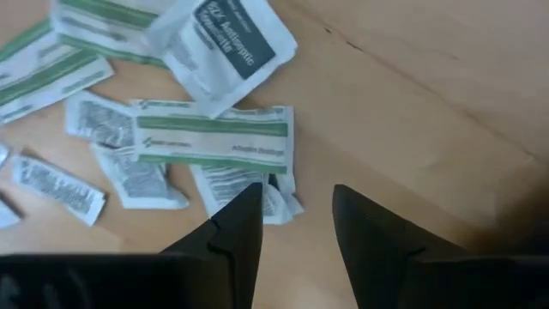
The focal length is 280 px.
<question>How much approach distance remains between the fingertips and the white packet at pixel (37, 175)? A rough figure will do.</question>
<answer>Still 7 cm.</answer>
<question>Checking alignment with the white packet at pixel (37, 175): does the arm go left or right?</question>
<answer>Left, judging by the image.</answer>
